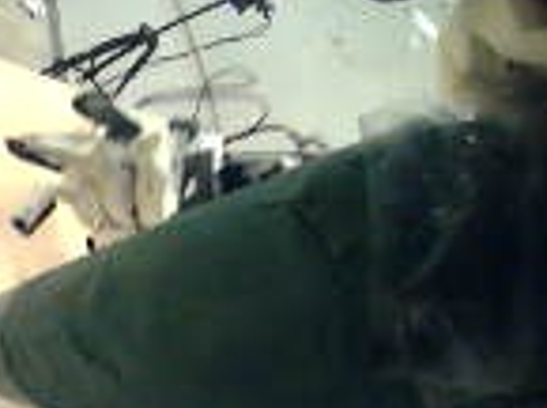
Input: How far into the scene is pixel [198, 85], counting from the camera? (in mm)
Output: 1296 mm
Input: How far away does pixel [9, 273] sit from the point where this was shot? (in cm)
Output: 29 cm
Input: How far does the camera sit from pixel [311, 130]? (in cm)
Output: 129 cm
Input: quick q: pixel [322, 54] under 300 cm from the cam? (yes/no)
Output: yes
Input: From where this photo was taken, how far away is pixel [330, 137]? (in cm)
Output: 128 cm
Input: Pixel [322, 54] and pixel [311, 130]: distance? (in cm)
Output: 34 cm
